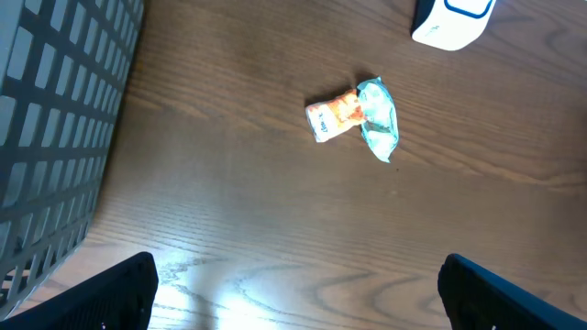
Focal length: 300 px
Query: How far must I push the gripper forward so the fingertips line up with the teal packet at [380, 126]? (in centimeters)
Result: Around 32.4 cm to go.
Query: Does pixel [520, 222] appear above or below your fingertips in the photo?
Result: In the photo, pixel [520, 222] is above the fingertips.
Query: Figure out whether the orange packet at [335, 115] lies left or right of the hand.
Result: Right for the orange packet at [335, 115].
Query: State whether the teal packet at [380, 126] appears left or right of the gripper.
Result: Right, I think.
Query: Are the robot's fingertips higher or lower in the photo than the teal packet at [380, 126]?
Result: In the photo, the robot's fingertips appear lower than the teal packet at [380, 126].
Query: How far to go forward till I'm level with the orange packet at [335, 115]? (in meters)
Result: About 0.317 m along the axis.
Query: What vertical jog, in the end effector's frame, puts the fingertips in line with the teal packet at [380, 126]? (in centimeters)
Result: The TCP, moving up or down in gripper coordinates to center on the teal packet at [380, 126], needs to go 6.2 cm down.
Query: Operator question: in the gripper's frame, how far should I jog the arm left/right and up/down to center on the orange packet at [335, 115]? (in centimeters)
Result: Move the gripper 5.3 cm right and 4.3 cm down.
